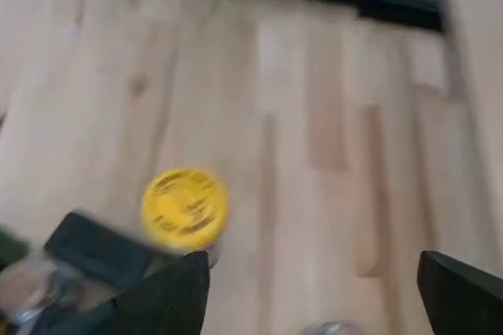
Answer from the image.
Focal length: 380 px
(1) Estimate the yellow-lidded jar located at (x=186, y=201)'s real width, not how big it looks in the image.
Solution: 4.7 cm
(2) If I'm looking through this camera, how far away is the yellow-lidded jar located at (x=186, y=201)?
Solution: 21.1 cm
